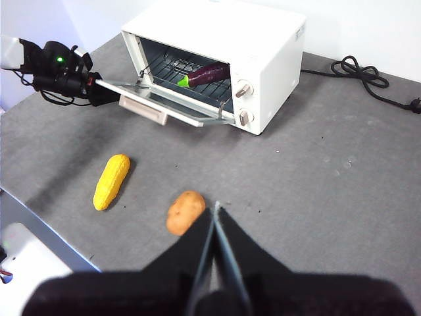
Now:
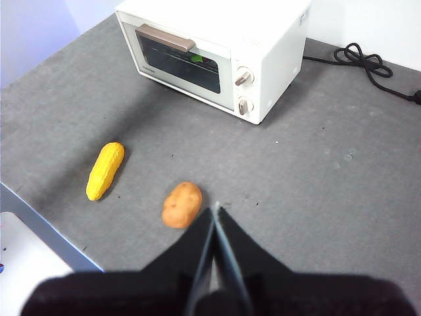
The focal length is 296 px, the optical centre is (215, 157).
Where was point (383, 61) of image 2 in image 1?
[379, 72]
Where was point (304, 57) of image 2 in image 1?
[302, 70]
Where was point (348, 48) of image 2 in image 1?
[345, 61]
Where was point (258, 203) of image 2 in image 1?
[260, 211]
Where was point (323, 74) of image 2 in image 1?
[321, 85]
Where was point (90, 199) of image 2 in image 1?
[97, 209]
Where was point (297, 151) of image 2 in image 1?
[297, 160]
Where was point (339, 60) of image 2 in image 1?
[336, 72]
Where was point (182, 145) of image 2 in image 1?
[186, 156]
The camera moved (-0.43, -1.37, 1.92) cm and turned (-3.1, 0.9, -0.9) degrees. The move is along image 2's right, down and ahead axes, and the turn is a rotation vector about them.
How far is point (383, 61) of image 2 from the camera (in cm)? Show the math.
In image 1: (379, 72)
Lens distortion: small
With the camera's turn undone = (379, 72) rotated by (3.1, -0.9, 0.9) degrees = (377, 58)
Parallax in x = 377 - 383 = -6 px, too small to triangulate
Estimated depth ~ 76.2 cm
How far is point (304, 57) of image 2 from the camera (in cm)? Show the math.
In image 1: (302, 70)
Lens distortion: small
With the camera's turn undone = (302, 70) rotated by (3.1, -0.9, 0.9) degrees = (300, 54)
Parallax in x = 300 - 304 = -4 px, too small to triangulate
Estimated depth ~ 78.9 cm
